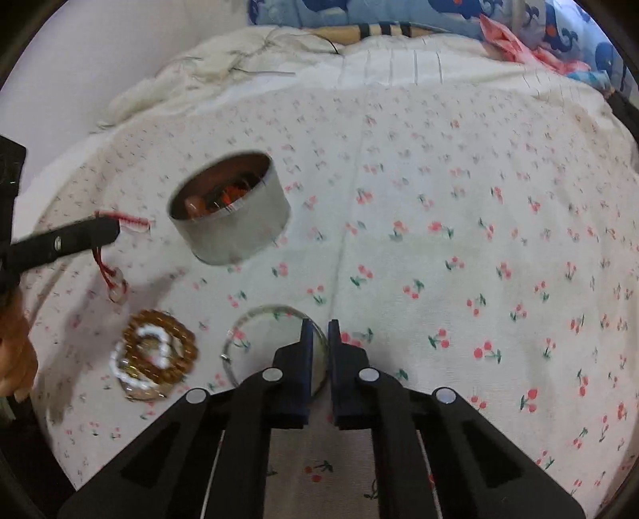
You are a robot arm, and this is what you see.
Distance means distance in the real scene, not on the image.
the spot at column 366, row 446 to the spot at column 359, row 477 dist	1.7 cm
the spot at column 219, row 141 camera range	31.9 cm
3D dist the spot at column 471, row 300 to the spot at column 529, row 316	4.4 cm
camera depth of the spot at column 434, row 89	29.1 cm
larger camera distance the spot at column 471, row 300 or the spot at column 359, row 477	the spot at column 471, row 300
the spot at column 366, row 446 depth (from camera)	9.3 cm
